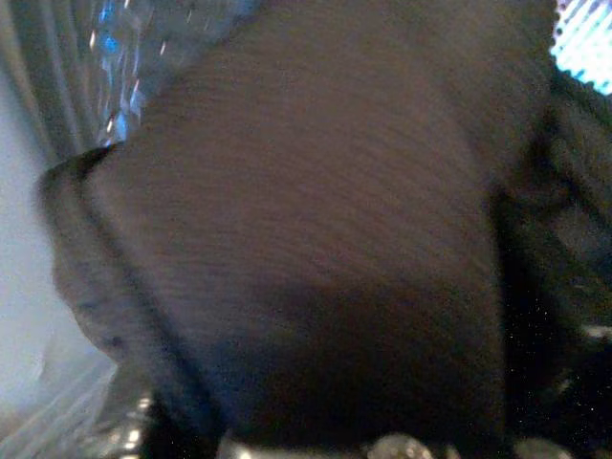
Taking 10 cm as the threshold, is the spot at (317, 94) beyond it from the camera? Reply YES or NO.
NO
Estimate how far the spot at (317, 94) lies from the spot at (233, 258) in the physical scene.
About 2.6 cm
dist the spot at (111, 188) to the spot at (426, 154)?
About 4.5 cm
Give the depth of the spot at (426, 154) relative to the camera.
About 5.4 cm
